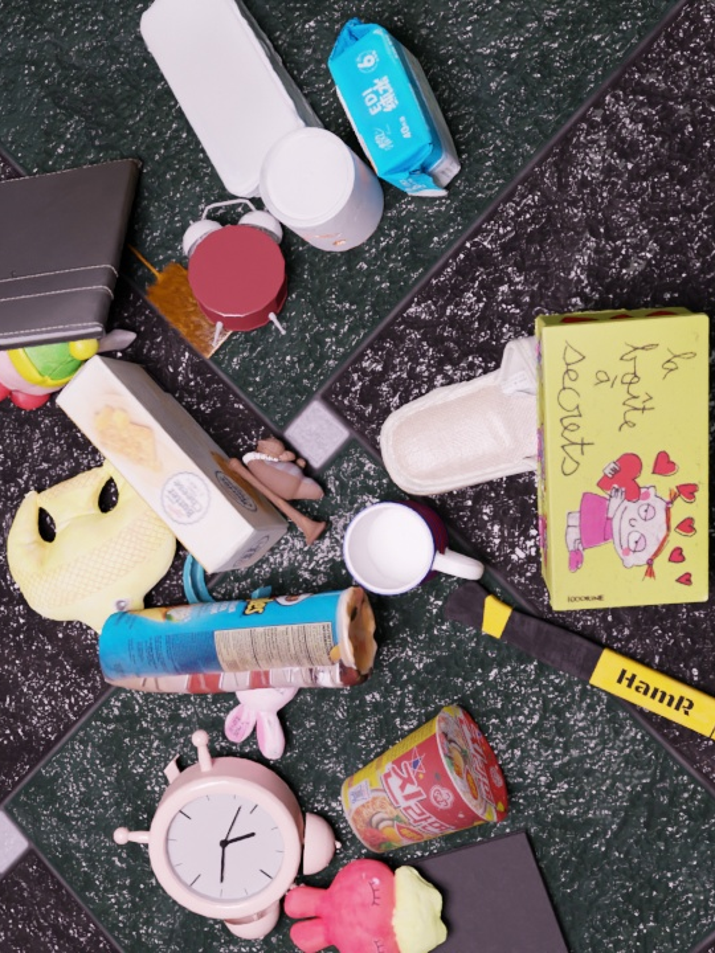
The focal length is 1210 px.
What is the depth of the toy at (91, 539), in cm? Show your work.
Edges: (31, 491), (137, 609)
Real size across the view ≈ 14.3 cm
Apparent size = √((137 - 31)² + (609 - 491)²) = 159 px
Distance = focal length · real size / apparent size = 1210 · 14.3 / 159 = 108.8 cm
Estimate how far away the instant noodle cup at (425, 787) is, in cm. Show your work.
Edges: (341, 799), (496, 757)
Real size across the view ≈ 13.3 cm
Apparent size = √((496 - 341)² + (799 - 757)²) = 161 px
Distance = focal length · real size / apparent size = 1210 · 13.3 / 161 = 100.0 cm
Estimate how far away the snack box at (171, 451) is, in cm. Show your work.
Edges: (83, 364), (258, 559)
Real size across the view ≈ 22.8 cm
Apparent size = √((258 - 83)² + (559 - 364)²) = 262 px
Distance = focal length · real size / apparent size = 1210 · 22.8 / 262 = 105.3 cm
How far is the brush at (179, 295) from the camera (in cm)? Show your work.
Edges: (130, 245), (221, 344)
Real size across the view ≈ 12.2 cm
Apparent size = √((221 - 130)² + (344 - 245)²) = 134 px
Distance = focal length · real size / apparent size = 1210 · 12.2 / 134 = 110.2 cm
